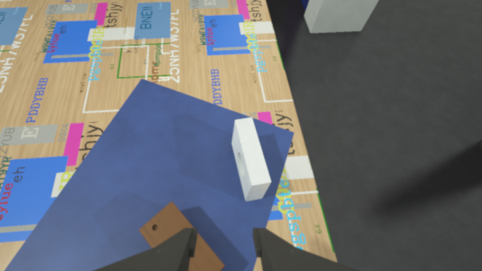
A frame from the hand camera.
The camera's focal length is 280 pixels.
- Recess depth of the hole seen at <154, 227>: 4 millimeters
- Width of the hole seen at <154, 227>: 6 millimeters
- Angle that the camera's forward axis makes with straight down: 28 degrees
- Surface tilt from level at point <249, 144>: 0 degrees
